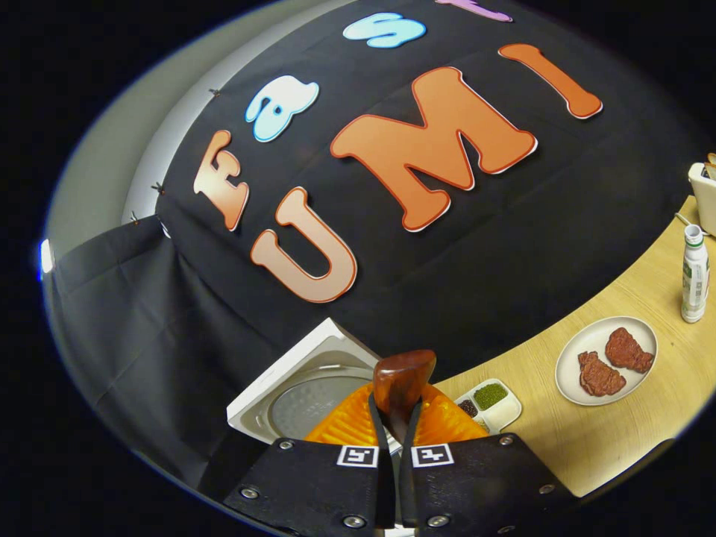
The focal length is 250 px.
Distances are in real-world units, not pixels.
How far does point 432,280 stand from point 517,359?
0.304 metres

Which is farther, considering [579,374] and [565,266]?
[565,266]

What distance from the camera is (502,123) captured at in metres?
0.336

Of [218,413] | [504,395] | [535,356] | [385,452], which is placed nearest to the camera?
[385,452]

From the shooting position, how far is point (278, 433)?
229 mm

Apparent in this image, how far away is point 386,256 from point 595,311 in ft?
1.718

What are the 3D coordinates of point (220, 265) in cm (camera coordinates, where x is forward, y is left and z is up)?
(78.3, 51.5, 1.6)

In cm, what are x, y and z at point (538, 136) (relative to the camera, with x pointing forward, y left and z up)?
(31.8, -36.0, 32.4)

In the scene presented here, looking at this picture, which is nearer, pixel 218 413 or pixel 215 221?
pixel 218 413

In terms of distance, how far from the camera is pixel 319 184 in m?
0.536

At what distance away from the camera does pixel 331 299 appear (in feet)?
2.185

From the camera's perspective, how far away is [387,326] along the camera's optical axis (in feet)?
2.102

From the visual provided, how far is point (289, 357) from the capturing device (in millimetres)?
230

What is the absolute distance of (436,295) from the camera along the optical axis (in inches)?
21.68

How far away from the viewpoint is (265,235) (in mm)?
657

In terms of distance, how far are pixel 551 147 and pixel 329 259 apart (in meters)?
0.618

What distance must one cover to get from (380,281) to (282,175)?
40.5 centimetres

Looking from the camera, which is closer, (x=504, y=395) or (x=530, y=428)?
(x=530, y=428)

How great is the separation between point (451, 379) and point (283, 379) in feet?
1.708

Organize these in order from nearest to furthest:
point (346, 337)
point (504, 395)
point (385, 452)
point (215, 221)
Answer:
1. point (385, 452)
2. point (346, 337)
3. point (504, 395)
4. point (215, 221)

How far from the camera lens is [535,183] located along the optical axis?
0.366 metres

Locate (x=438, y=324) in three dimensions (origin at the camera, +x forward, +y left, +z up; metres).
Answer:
(0.583, -0.208, -0.168)

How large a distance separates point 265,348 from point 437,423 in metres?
0.860
